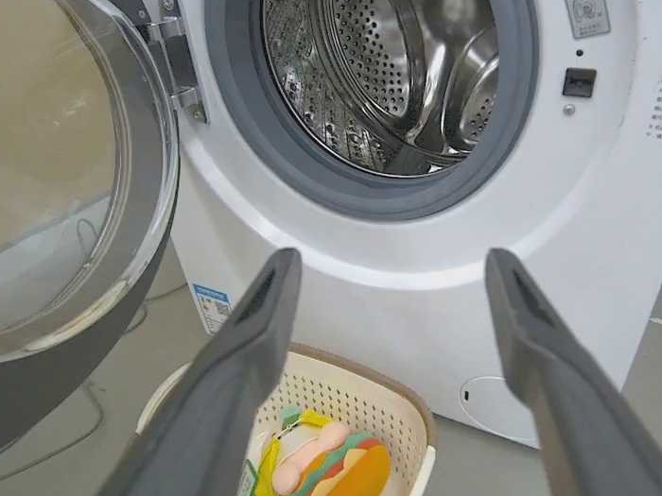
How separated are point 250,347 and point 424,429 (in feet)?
1.46

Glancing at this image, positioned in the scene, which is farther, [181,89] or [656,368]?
[656,368]

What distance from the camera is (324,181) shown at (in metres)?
0.54

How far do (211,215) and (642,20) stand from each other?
1.670ft

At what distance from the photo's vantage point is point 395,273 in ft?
1.75

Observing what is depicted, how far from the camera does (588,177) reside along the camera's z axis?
0.37m

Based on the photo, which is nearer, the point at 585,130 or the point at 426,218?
the point at 585,130

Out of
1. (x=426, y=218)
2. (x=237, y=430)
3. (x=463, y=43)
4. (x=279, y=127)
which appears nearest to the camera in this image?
(x=237, y=430)

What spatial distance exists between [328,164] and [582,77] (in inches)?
12.43

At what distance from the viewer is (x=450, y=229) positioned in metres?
0.47

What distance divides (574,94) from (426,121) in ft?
1.59

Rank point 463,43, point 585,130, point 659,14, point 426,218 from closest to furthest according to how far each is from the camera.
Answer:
point 659,14
point 585,130
point 426,218
point 463,43

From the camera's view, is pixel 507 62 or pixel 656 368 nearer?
pixel 507 62

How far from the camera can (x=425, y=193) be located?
0.46 m

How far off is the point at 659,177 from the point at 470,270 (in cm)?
19.7

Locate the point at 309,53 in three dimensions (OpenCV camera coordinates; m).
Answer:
(-0.030, -0.280, 0.665)

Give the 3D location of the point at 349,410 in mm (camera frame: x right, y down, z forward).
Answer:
(23, 203, 588)

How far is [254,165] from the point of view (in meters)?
0.56

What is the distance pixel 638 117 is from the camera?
31.1cm

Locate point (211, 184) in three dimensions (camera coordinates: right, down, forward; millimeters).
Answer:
(-147, -79, 592)

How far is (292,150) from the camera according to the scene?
1.819ft

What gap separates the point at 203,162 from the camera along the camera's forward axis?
0.59 meters

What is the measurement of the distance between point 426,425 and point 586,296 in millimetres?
208
